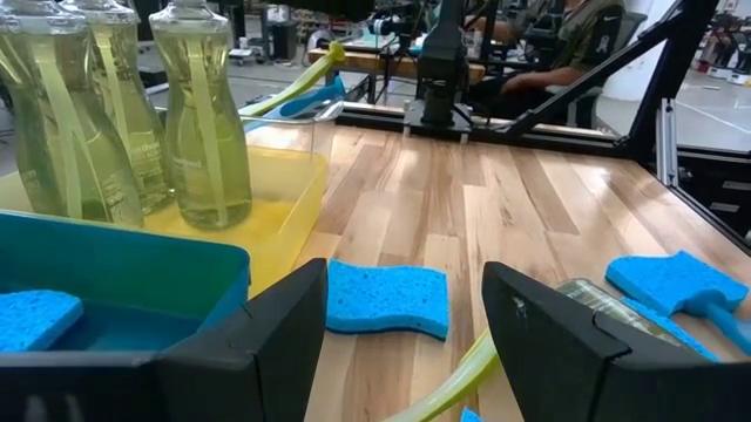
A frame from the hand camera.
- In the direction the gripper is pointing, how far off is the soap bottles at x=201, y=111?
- 28.1 cm
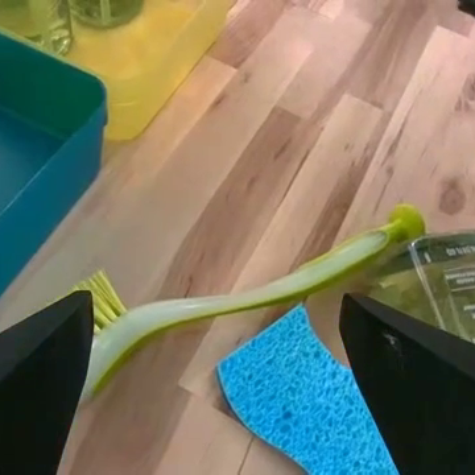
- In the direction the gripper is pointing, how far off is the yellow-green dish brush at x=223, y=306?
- 12.4 cm
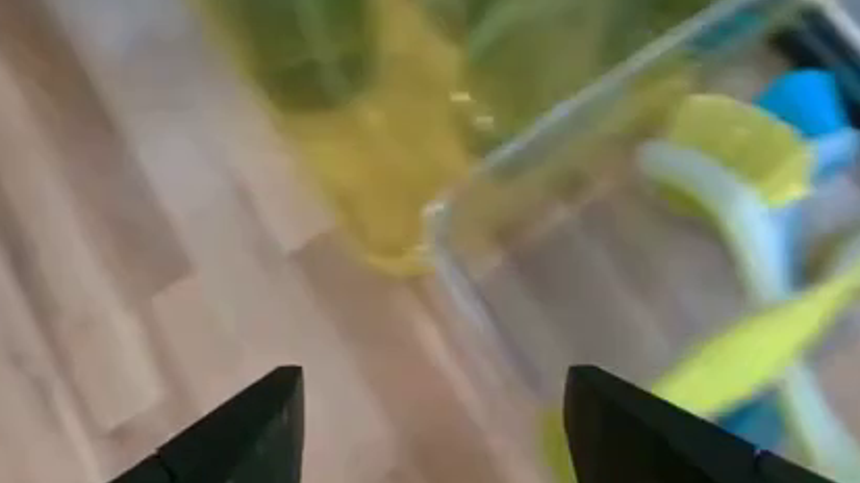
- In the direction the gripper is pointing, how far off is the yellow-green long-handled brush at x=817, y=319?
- 9.9 cm
